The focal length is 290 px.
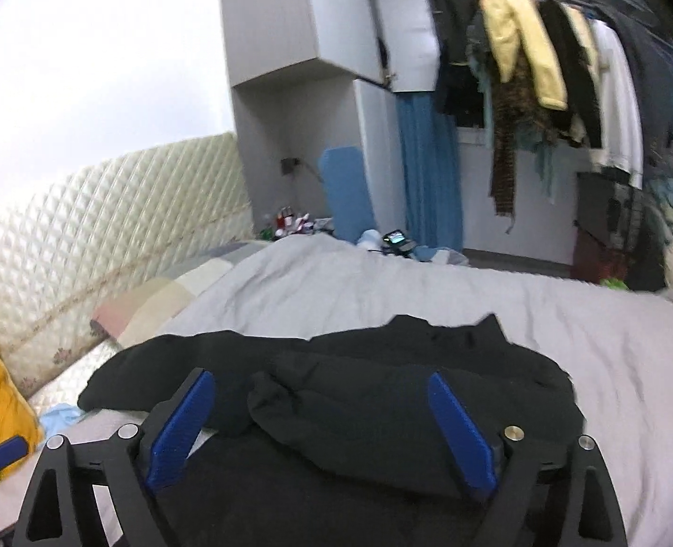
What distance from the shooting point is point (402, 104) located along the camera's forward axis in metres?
1.802

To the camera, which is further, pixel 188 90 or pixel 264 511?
pixel 188 90

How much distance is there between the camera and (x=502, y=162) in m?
1.123

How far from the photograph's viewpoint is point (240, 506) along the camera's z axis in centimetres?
24.8

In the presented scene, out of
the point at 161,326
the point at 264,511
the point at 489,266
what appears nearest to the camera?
the point at 264,511

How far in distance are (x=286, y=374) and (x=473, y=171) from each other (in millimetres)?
2075

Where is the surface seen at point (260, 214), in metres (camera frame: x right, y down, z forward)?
(-0.373, -0.293, 1.384)

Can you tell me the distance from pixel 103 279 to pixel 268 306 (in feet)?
1.844

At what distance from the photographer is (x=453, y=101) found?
1.409 meters

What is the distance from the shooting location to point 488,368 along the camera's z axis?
40.1cm

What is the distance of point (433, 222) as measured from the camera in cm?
211.4

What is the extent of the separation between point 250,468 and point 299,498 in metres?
0.084

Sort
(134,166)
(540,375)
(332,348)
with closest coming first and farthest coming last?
1. (540,375)
2. (332,348)
3. (134,166)

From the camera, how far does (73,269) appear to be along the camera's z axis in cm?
59.6

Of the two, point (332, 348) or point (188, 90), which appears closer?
point (332, 348)

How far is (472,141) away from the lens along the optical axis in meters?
1.785

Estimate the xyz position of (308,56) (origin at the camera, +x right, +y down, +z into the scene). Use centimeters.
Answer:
(-9.1, -84.3, 88.8)

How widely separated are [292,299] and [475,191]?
1.831 m

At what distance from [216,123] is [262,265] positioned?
2.772 feet

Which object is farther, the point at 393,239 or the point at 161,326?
the point at 393,239

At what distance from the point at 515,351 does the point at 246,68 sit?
1384 mm

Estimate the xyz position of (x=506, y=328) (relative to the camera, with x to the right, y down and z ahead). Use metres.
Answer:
(0.375, 0.113, 0.550)

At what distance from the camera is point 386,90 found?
157.3cm
